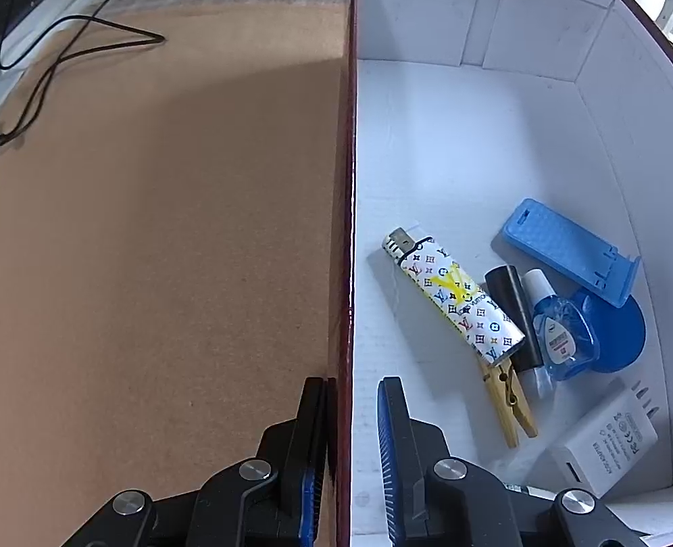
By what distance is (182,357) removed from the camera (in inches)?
7.53

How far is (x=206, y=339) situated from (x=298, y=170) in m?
0.108

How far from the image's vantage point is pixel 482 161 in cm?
23.8

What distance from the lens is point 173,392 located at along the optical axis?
18.4 cm

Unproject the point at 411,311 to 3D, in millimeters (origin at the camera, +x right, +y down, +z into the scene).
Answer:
(37, 18, 199)

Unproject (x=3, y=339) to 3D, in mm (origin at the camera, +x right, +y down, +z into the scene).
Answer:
(-208, 39, 195)

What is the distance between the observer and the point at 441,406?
0.591 ft

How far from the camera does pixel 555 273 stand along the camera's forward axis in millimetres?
202

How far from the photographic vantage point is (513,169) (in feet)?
0.773

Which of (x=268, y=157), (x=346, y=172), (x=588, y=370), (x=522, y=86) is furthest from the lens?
(x=522, y=86)

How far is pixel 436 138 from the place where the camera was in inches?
9.62

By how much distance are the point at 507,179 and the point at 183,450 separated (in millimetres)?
232

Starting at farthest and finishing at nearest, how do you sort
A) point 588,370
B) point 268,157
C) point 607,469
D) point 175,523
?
point 268,157
point 588,370
point 607,469
point 175,523

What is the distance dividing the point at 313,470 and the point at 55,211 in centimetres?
25.2

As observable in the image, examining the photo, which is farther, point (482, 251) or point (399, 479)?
point (482, 251)

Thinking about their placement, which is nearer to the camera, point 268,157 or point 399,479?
point 399,479

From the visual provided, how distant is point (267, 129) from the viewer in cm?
25.0

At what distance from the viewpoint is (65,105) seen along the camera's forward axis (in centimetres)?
27.7

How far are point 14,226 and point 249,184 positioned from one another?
0.179 metres

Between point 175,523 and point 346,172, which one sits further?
point 346,172

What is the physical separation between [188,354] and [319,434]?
0.123 metres

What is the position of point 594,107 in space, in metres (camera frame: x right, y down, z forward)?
(0.192, -0.126, 0.250)

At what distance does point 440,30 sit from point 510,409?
0.249m
